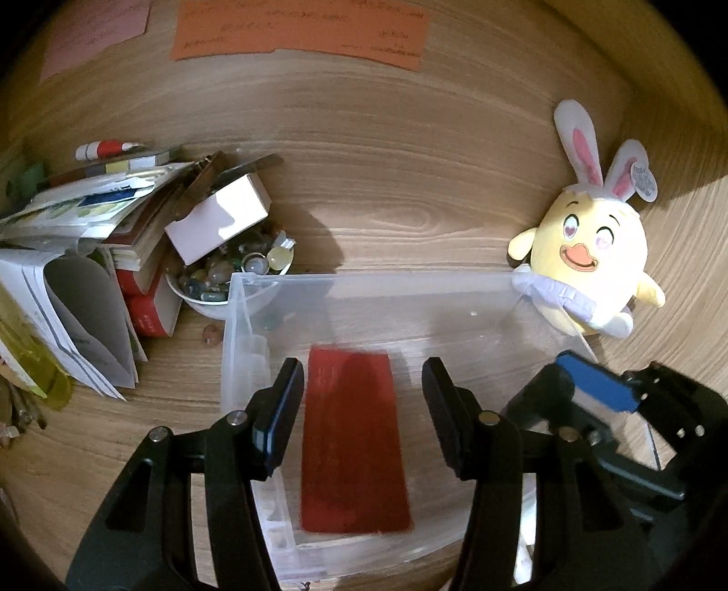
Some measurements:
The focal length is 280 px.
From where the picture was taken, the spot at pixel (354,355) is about 7.3 in away.
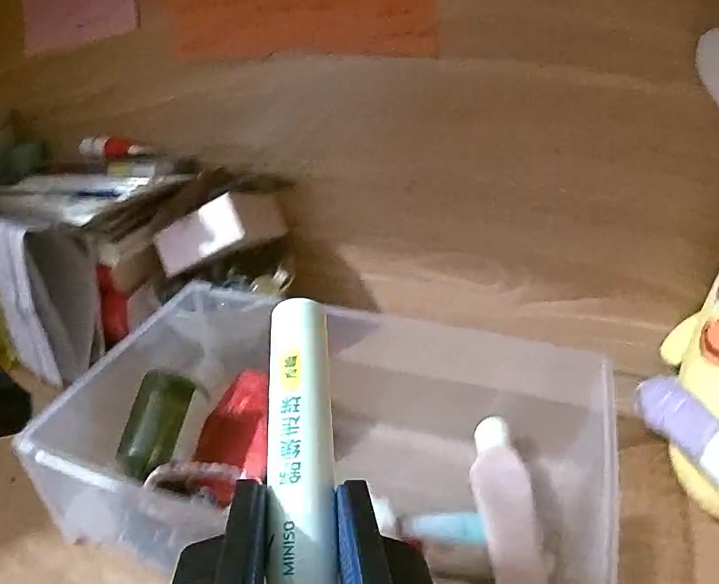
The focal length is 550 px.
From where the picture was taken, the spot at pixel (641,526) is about 10.1 in away.
